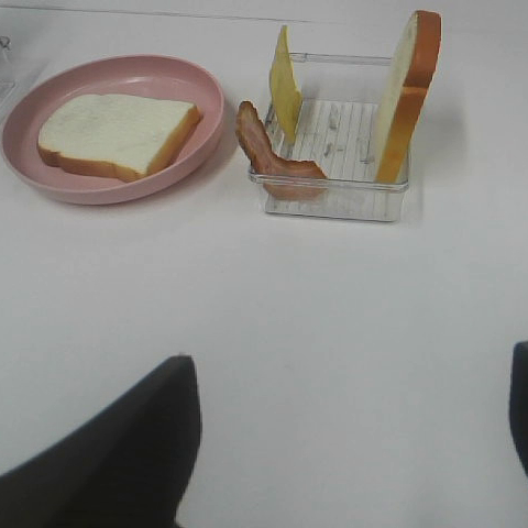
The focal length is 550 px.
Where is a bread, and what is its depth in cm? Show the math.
Pixel: (120, 136)
Edge pixels: (40, 127), (182, 144)
Apparent size = sqrt((182 - 40)^2 + (144 - 127)^2) = 143 px
Physical size: about 13.0 cm
Depth = focal length * physical size / apparent size = 550 * 13.0 / 143 = 50.0 cm
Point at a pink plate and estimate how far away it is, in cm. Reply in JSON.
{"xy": [152, 76], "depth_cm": 59.6}
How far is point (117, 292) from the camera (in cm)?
42.9
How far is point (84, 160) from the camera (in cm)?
48.8
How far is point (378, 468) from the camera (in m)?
0.342
